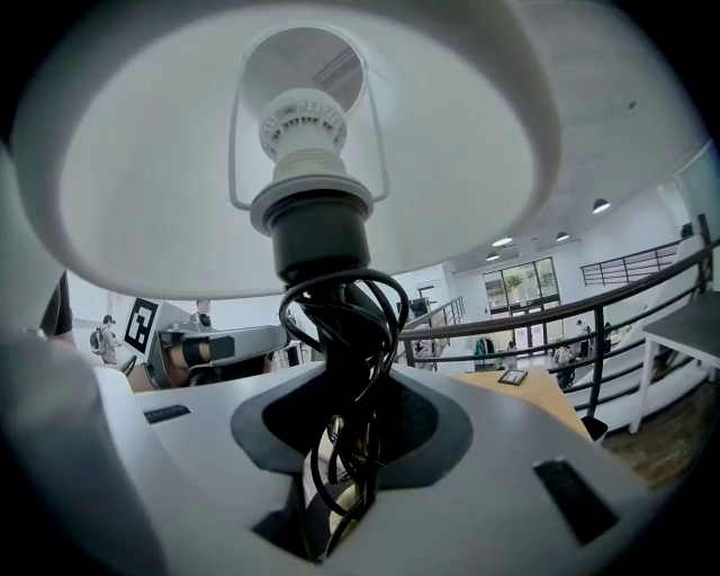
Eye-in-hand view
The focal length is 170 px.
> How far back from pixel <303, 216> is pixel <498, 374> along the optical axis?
approx. 24.7 inches
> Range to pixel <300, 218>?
approx. 3.8 inches
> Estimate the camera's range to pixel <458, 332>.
approx. 39.8 inches
